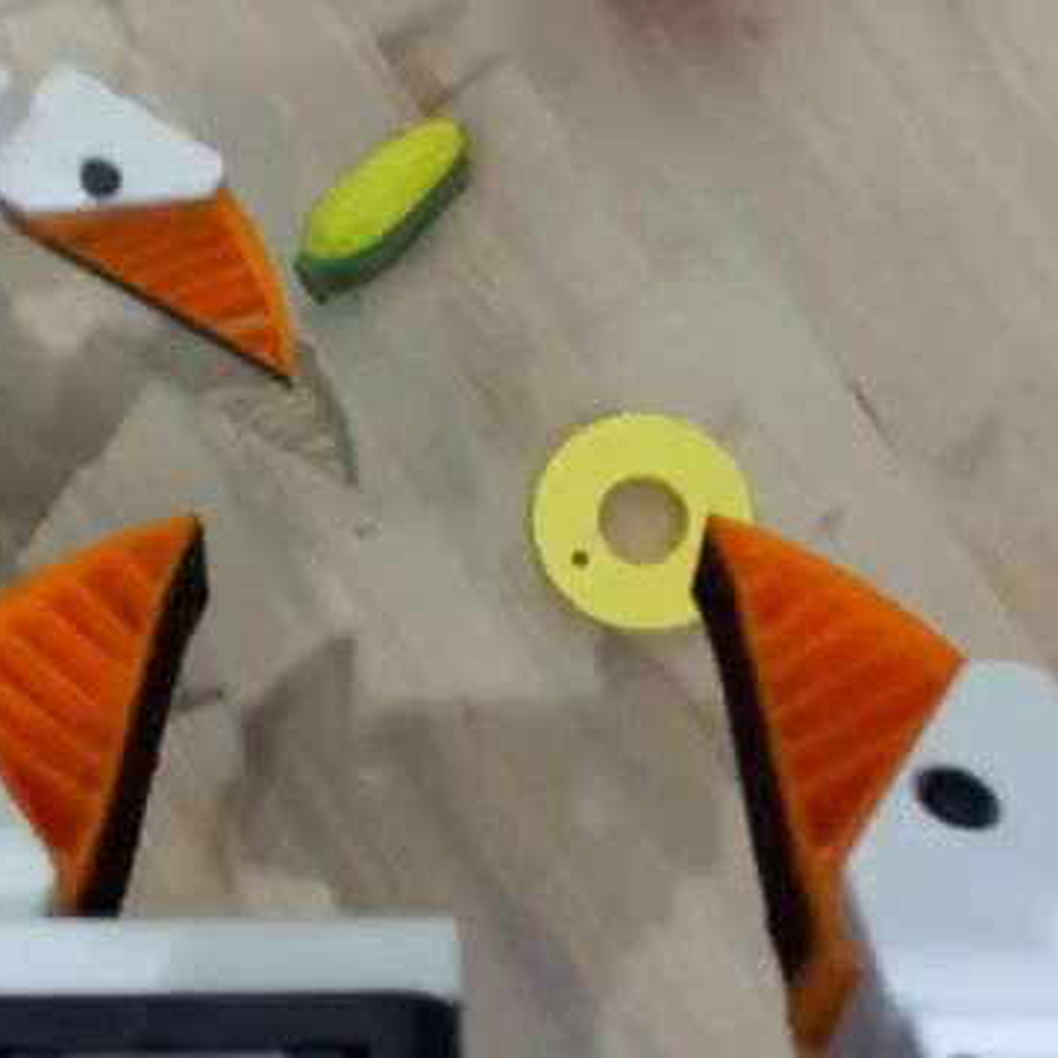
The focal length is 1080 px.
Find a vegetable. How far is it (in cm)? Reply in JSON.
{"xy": [383, 195], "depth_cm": 43.5}
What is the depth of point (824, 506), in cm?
44.3
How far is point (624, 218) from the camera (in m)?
0.466
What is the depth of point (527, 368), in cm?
45.5
